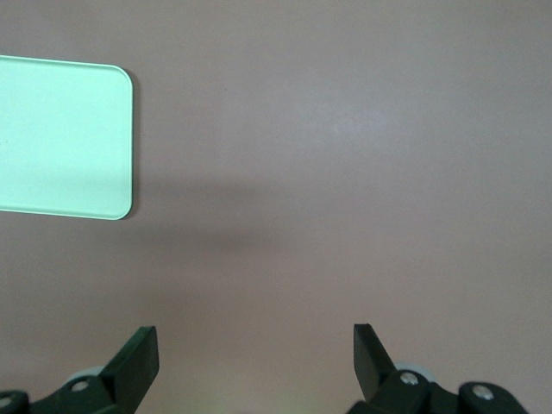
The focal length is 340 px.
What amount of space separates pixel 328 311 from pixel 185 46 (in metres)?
0.538

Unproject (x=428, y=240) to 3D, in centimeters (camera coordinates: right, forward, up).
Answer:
(27.4, 60.8, -5.8)

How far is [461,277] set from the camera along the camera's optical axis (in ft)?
2.037

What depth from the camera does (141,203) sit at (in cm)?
60.5

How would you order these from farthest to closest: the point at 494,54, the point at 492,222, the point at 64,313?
the point at 64,313
the point at 492,222
the point at 494,54

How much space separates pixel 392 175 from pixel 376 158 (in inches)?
1.69

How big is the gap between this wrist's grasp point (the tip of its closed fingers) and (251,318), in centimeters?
50.6

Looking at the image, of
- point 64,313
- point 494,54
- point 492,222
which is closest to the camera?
point 494,54

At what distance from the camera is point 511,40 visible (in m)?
0.542

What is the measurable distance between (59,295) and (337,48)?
685 mm

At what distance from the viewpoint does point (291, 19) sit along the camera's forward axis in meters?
0.541

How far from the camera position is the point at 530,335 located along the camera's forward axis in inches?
25.24

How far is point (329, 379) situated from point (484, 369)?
12.08 inches

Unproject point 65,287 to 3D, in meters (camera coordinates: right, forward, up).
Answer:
(-0.412, 0.639, -0.153)

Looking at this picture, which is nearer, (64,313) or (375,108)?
(375,108)

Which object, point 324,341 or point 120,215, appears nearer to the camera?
point 120,215

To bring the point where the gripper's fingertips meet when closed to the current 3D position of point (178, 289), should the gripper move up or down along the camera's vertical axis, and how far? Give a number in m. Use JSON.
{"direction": "down", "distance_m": 0.095}

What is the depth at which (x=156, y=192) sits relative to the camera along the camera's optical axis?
23.64 inches

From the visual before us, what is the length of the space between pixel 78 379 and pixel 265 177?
0.501m

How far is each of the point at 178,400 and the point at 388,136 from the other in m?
0.663

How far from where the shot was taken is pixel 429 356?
2.144ft

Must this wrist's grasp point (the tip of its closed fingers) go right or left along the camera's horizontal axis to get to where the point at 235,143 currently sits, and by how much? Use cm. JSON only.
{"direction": "left", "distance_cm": 6.3}

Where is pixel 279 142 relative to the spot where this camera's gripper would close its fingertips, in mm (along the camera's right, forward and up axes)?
(14, 416, 174)

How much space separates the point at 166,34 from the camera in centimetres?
54.9

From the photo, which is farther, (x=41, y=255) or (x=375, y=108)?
(x=41, y=255)

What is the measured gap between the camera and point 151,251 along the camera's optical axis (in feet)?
2.041

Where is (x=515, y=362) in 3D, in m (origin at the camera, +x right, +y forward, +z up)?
(0.468, 0.653, -0.305)
